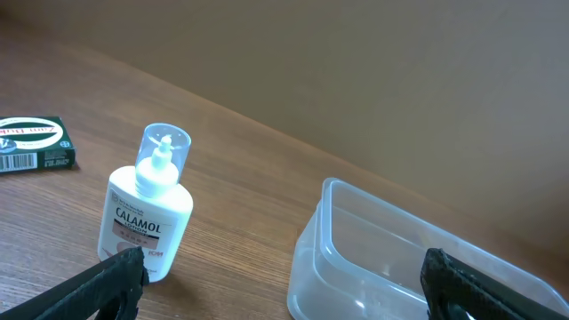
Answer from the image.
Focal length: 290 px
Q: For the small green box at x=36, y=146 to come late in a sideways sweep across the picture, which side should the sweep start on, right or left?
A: Right.
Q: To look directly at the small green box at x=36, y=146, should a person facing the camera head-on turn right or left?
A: Right.
